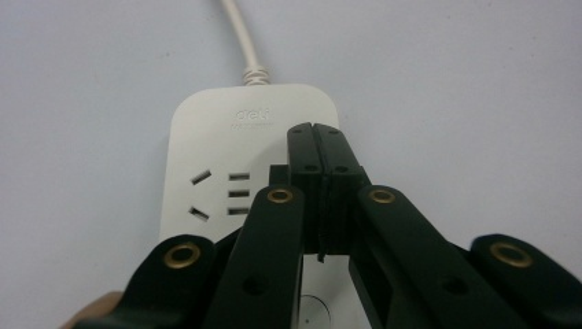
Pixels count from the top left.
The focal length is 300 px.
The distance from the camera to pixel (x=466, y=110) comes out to 153 mm.
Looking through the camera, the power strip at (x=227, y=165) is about 115 mm away.
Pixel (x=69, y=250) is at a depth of 137 mm.
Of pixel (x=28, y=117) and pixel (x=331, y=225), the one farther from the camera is pixel (x=28, y=117).
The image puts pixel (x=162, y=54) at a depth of 174 mm.
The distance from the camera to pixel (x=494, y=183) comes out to 140 mm.
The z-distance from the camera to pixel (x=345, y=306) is 93 mm.
